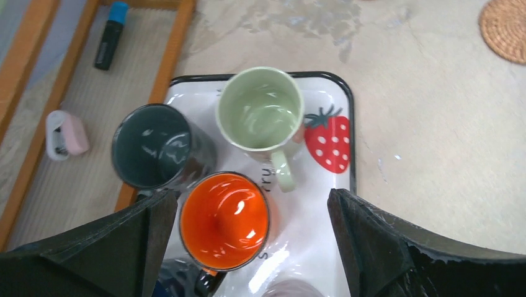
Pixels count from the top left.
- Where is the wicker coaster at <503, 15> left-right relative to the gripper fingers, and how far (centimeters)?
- Just about 30.1 centimeters to the right.
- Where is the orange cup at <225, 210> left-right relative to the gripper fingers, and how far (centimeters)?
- Just about 4.2 centimeters to the left.
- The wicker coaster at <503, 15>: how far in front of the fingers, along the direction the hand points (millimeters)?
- Roughly 264 millimeters.
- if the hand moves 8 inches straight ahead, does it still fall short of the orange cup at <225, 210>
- No.
